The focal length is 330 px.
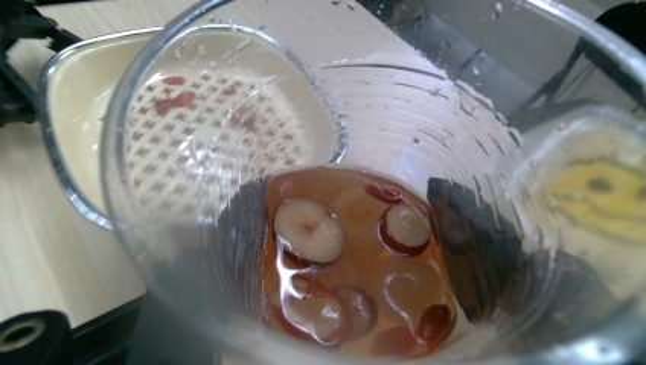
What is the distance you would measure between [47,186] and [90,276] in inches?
3.50

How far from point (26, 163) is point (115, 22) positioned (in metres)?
0.227

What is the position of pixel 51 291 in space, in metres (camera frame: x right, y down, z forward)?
(-0.188, 0.076, 0.227)

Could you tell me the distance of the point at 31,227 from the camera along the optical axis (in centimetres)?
24.7

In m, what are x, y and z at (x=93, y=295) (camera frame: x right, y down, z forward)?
(-0.161, 0.080, 0.232)

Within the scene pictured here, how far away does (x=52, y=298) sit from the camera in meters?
0.225

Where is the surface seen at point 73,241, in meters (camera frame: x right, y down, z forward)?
(-0.188, 0.045, 0.249)

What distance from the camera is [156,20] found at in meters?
0.423

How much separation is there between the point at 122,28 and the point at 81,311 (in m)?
0.339

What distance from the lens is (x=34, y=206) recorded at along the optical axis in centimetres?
25.6

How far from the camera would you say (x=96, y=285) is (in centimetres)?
23.6

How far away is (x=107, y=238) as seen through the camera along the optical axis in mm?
256

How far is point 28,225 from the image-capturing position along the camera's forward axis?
0.247 metres

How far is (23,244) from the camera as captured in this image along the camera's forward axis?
9.43 inches

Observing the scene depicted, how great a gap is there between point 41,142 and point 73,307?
0.505ft

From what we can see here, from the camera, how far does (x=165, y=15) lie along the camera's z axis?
0.433m
